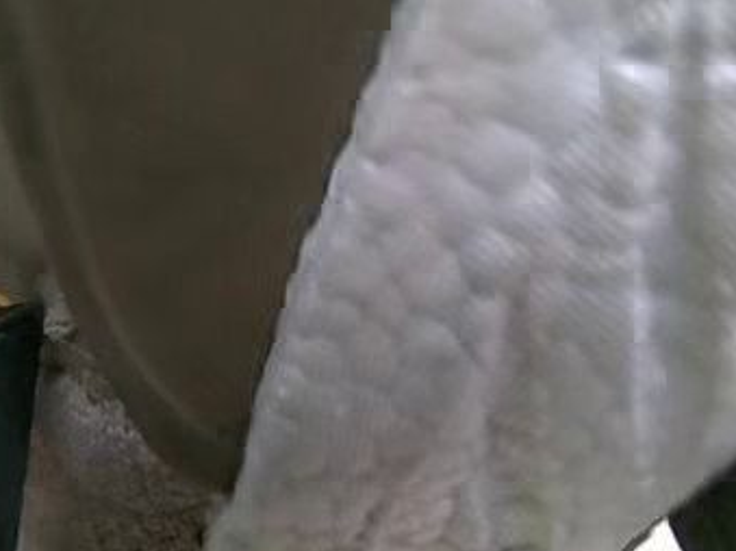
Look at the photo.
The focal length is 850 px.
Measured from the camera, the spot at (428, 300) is 6.3 centimeters away.
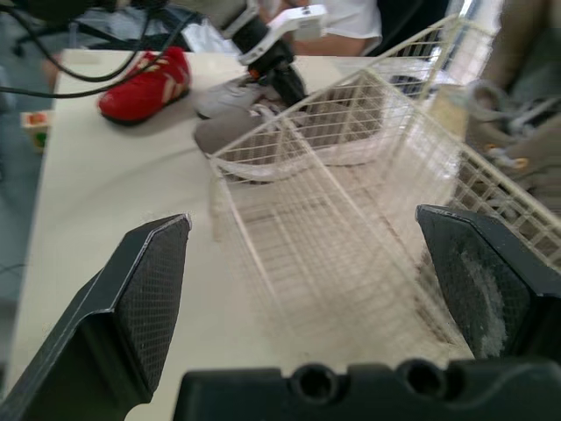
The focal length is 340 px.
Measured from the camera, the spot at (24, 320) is 27.6 centimeters away.
